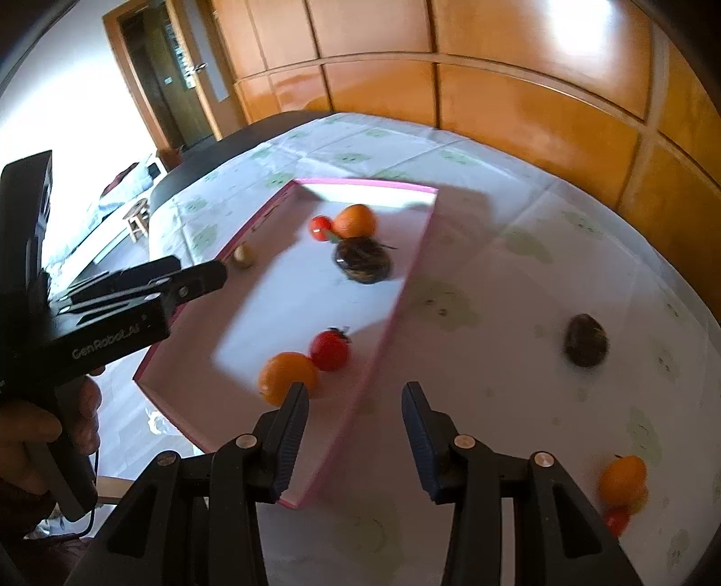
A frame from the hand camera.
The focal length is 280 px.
How far back from the lens is pixel [213, 420]? [centimeters] Number only.
18.4
Give the depth of pixel [393, 513] relative to the camera. [centimeters] Number only.
13.7
How much distance separates the camera from pixel [255, 147]? [centimeters] Number only.
53.6
Along the viewing direction, how far away is pixel [264, 394]? [centimeters] Number only.
16.7
Estimate the distance between the camera and pixel [176, 267]. [centimeters] Number only.
18.6
What depth would a depth sensor at the camera report for pixel [256, 373]? [centimeters] Number only.
20.3
Range to pixel [320, 167]? [centimeters] Number only.
38.8
Measure pixel [213, 420] to pixel [393, 513], straight line. [centimeters] Number only.
14.7
